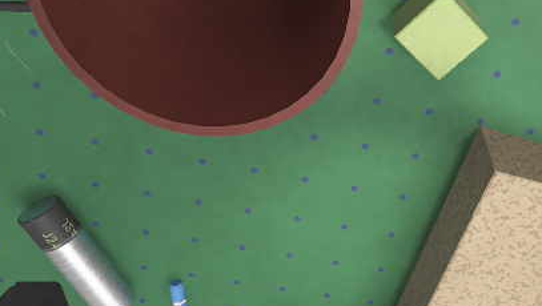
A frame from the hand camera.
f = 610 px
**Question:** Checking: how far is the block located at x=438, y=27 from the battery located at x=77, y=257? Reply in plain English.
**Answer:** The vector from the block located at x=438, y=27 to the battery located at x=77, y=257 has a length of 211 mm.

**Question:** Checking: how far is the point at x=465, y=302 from the point at x=127, y=206? Reply in plain English.
**Answer:** The vector from the point at x=465, y=302 to the point at x=127, y=206 has a length of 176 mm.

**Question:** Checking: how far is the point at x=192, y=292 from the point at x=518, y=17? Reply in plain English.
**Answer:** The vector from the point at x=192, y=292 to the point at x=518, y=17 has a length of 228 mm.

